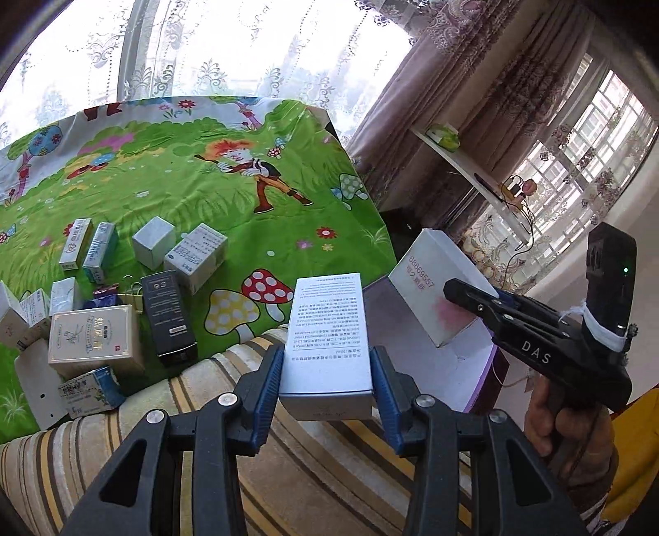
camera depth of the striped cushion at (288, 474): 12 centimeters
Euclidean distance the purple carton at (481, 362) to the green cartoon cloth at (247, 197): 52 centimeters
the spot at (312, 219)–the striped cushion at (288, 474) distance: 36 centimeters
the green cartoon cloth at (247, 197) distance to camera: 38 centimeters
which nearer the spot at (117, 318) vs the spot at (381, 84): the spot at (117, 318)
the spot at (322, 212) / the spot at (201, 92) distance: 53 centimeters
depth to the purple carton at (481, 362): 41 centimeters
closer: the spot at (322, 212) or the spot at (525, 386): the spot at (322, 212)
